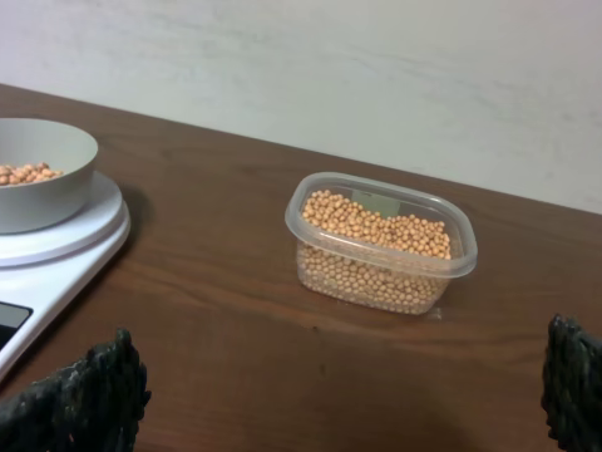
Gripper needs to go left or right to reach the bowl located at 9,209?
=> Left, no doubt.
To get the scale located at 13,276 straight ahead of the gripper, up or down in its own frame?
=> It's down.
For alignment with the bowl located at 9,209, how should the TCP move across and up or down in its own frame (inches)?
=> Move 8.7 inches left and 1.3 inches down.
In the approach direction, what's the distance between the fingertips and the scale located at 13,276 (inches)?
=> The scale located at 13,276 is 6.6 inches ahead.
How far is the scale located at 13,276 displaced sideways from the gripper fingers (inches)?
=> Probably 8.8 inches left.
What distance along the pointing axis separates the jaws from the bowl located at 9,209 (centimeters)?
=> The bowl located at 9,209: 17.8 centimeters.
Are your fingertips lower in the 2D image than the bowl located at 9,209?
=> Yes.
